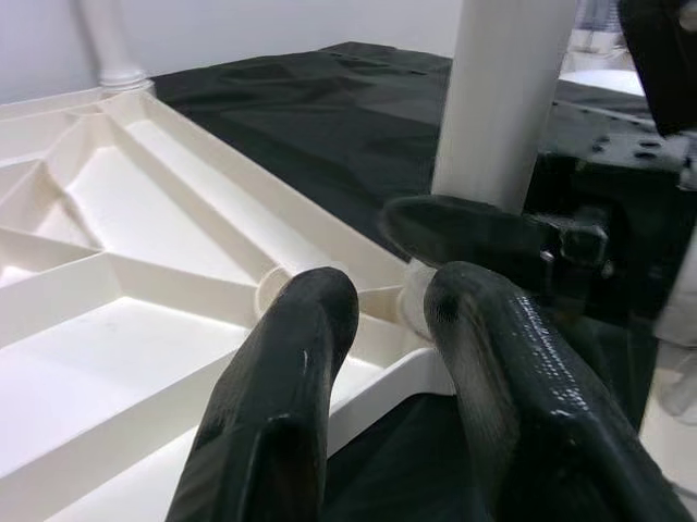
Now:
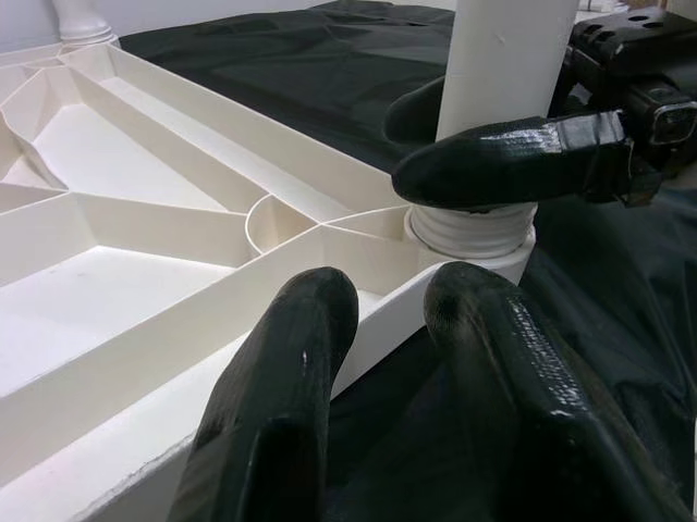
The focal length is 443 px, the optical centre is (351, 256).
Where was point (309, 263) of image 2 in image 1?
hidden
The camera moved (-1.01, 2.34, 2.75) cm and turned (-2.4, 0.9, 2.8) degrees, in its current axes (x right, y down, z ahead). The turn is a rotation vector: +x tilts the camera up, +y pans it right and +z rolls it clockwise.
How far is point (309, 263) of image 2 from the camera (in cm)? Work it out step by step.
Match in image 1: hidden, so can't triangulate
Depth by eye ~ 17.1 cm
